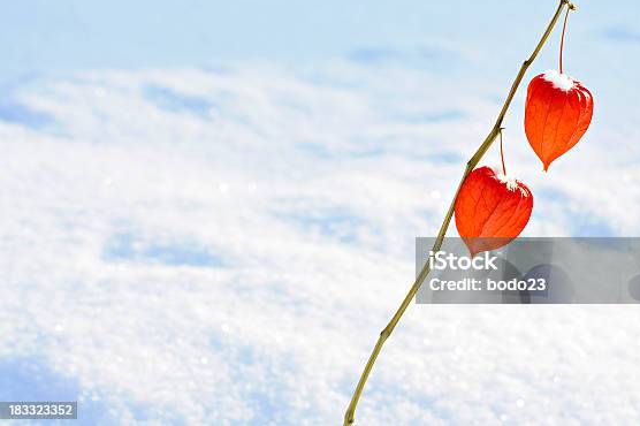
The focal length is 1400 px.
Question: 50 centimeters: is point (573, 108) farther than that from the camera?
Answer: yes

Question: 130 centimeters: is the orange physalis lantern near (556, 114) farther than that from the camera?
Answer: no

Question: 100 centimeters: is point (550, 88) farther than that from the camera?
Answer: no

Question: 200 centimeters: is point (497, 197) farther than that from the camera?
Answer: no

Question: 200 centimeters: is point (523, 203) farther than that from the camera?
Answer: no

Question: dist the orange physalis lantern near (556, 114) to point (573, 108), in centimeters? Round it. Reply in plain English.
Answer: The estimated distance from point (573, 108) to the orange physalis lantern near (556, 114) is 1 centimeter.

